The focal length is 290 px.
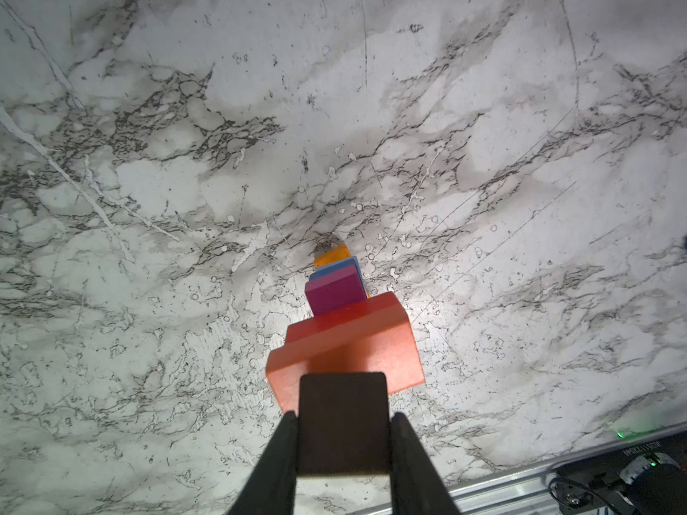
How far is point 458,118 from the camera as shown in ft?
0.73

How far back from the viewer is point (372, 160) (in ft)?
0.74

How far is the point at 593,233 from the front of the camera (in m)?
0.26

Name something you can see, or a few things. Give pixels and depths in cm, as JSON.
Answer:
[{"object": "dark brown block", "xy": [342, 397], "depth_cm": 9.4}, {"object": "red-orange slab", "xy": [347, 343], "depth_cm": 11.1}]

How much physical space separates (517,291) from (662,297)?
0.505 feet

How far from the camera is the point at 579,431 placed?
1.057ft

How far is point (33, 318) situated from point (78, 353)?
0.04 m

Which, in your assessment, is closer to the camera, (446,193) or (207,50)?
(207,50)

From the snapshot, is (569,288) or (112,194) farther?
(569,288)

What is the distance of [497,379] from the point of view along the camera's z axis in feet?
0.96

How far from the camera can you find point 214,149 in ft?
0.70

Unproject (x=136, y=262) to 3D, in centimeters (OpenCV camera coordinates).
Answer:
(-16.5, 0.4, 22.9)

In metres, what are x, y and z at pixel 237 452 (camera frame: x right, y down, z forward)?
(-0.108, 0.185, 0.288)

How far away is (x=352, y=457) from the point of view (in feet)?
0.28

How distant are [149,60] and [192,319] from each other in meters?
0.18

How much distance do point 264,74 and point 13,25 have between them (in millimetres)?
153

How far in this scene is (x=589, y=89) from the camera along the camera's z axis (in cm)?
22.5

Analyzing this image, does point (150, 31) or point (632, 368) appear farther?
point (632, 368)
